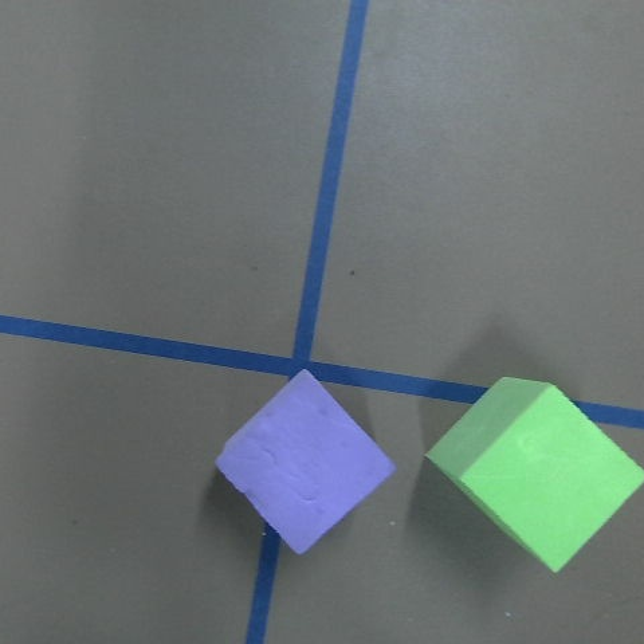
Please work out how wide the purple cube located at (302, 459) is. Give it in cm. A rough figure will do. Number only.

6

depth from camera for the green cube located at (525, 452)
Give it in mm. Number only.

277

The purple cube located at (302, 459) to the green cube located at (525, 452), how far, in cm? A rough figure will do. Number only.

10

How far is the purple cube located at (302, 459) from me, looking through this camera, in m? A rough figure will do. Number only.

0.28

